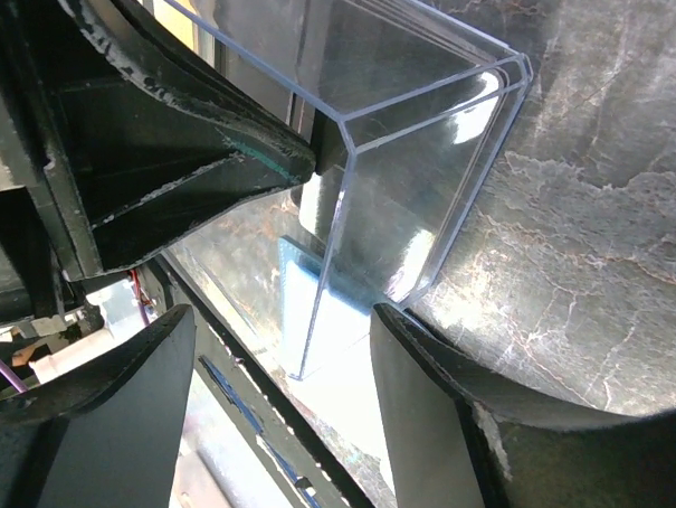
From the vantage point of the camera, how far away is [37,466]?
0.052 metres

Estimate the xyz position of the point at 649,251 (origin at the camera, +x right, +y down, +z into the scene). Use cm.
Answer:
(7.2, -0.1, 12.1)

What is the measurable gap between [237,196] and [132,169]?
3.7 centimetres

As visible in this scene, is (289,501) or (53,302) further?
(289,501)

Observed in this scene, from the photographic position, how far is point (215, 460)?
63.3 cm

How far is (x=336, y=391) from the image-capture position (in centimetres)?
27.6

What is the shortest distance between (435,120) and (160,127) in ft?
0.265

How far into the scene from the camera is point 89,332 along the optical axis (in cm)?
99.7

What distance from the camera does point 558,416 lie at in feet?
0.222

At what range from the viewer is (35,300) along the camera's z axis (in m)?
0.109

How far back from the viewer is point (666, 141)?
4.29 inches

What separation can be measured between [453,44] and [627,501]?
120mm

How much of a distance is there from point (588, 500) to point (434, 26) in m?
0.124

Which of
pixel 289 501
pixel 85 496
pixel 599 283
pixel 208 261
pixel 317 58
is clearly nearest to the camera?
pixel 85 496

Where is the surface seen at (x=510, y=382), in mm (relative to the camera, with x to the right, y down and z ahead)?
(31, 23, 90)

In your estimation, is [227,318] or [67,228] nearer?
[67,228]

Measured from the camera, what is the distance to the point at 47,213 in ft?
0.342

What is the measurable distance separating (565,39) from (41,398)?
0.129 metres

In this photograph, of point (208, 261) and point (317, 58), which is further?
point (208, 261)

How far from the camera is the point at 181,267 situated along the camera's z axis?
0.415 metres

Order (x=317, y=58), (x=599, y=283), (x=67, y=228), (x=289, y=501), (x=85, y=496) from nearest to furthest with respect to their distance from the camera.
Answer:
1. (x=85, y=496)
2. (x=67, y=228)
3. (x=599, y=283)
4. (x=317, y=58)
5. (x=289, y=501)

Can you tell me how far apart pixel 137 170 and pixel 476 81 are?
0.312 ft

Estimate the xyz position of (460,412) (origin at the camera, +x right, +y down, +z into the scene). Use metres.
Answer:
(0.018, 0.024, 0.075)
